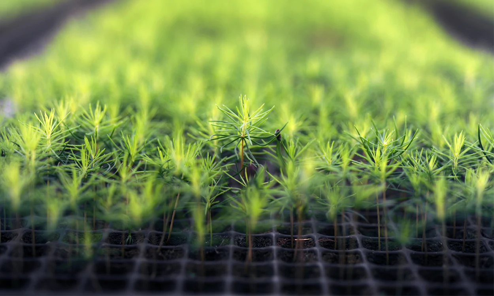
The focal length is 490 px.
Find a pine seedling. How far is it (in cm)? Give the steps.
Location: (252, 205)
Endpoints: (246, 260), (261, 169)
Size in the image = √((261 - 246)² + (260 - 169)²) = 92 px
Physical size ≈ 8.0 cm
Depth = focal length · physical size / size in the image = 490 · 8.0 / 92 = 42.6 cm
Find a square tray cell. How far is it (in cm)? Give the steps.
Location: (159, 269)
Endpoints: (137, 269), (181, 268)
Size in the image = √((181 - 137)² + (269 - 268)²) = 44 px
Physical size ≈ 3.7 cm
Depth = focal length · physical size / size in the image = 490 · 3.7 / 44 = 41.2 cm
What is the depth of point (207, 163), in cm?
44.4
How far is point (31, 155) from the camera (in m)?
0.443
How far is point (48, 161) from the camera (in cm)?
44.0
